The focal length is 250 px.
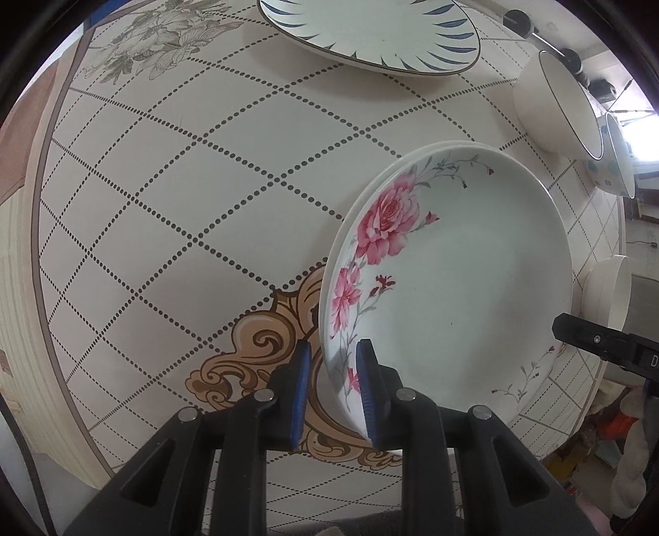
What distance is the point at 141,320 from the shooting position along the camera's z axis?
5.58 inches

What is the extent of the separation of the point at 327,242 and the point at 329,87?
0.108 metres

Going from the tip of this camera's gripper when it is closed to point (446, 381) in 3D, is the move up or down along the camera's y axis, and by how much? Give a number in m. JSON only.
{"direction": "down", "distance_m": 0.038}

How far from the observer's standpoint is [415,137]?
0.145m

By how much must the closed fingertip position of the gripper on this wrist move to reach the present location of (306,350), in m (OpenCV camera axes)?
(-0.011, -0.003, -0.018)

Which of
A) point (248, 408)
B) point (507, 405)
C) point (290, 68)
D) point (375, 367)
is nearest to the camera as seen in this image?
point (248, 408)

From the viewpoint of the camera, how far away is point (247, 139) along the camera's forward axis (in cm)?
13.3

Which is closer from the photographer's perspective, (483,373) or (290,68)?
(290,68)

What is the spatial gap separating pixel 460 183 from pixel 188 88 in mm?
196

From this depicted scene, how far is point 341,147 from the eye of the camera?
14.1 centimetres

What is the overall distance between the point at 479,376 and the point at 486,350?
0.069 ft

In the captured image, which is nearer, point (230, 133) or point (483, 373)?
point (230, 133)

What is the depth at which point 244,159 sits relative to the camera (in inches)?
5.34

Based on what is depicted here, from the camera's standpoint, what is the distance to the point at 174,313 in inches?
5.69

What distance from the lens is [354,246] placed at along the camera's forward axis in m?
0.116

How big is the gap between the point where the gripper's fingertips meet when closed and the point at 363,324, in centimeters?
2.3

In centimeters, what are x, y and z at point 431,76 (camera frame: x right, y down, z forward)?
(6.5, -13.1, 11.3)

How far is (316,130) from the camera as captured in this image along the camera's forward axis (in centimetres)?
13.8

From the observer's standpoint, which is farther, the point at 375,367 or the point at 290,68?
the point at 290,68

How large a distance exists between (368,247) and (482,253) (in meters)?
0.090

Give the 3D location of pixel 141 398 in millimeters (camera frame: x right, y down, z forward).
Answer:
(-158, 97, 150)

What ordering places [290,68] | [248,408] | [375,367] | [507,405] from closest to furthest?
1. [248,408]
2. [375,367]
3. [290,68]
4. [507,405]

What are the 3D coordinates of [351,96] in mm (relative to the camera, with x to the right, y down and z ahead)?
(14, -123, 136)

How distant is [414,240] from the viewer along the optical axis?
0.469ft

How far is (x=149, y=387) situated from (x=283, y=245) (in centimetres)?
15.6

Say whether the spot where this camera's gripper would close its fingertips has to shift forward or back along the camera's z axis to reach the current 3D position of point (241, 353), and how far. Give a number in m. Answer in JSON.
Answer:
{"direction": "forward", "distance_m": 0.023}

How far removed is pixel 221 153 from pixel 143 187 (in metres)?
0.062
